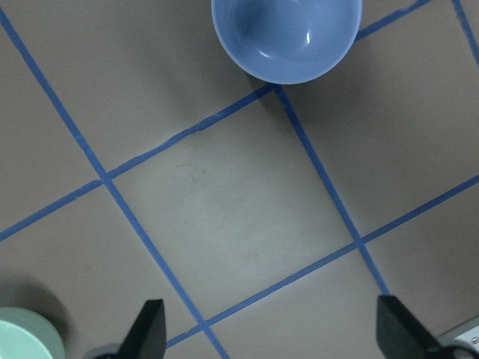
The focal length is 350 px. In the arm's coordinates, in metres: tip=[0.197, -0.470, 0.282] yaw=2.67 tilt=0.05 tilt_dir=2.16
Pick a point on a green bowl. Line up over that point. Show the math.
Green bowl: pixel (43, 342)
Going straight down, the gripper lands at: (243, 195)
Offset right in the picture ≈ -0.235 m
Offset up in the picture ≈ -0.153 m
Picture right, in the arm's axes = (cos(yaw), sin(yaw)) = (cos(2.67), sin(2.67)) = (-0.891, 0.454)
Picture up, in the arm's axes = (-sin(yaw), cos(yaw)) = (-0.454, -0.891)
Move = offset right × picture right + offset up × picture up = -0.235 × (-0.891, 0.454) + (-0.153) × (-0.454, -0.891) = (0.279, 0.030) m
Target = tip + move = (0.197, -0.470) + (0.279, 0.030) = (0.476, -0.440) m
Distance to move = √(0.279² + 0.030²) = 0.281 m
Already lined up (within 0.02 m)? 0.281 ≥ 0.02, so no
